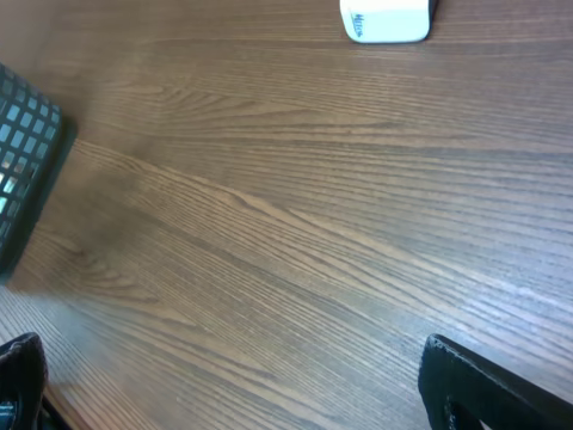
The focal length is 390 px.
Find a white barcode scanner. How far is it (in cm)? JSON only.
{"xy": [381, 22], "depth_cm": 40.4}
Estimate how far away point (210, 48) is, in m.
0.586
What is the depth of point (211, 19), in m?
0.605
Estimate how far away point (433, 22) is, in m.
0.407
